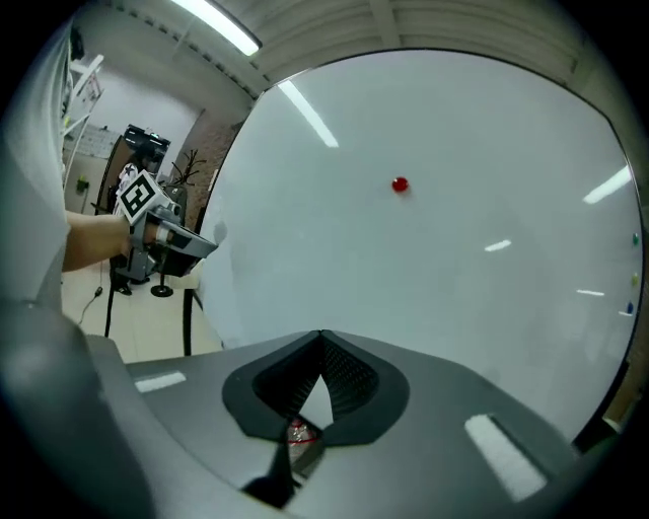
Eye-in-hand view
Of point (221, 217) and the red magnet at (401, 186), which one is farther from the camera?
=> point (221, 217)
Of point (395, 226) and point (348, 144), which one is farther from the camera?
=> point (348, 144)
Of point (299, 146) and point (404, 157), which one is farther from the camera?
=> point (299, 146)
I want to know how far point (412, 160) is from the camera. Report lengths in cm. Number only.
=> 15.0
How far do you reckon point (348, 144) is from the red magnet at (401, 186), in cm? Number only.
=> 10.5
What is the depth value of point (368, 231), in cm? Number only.
=> 17.0
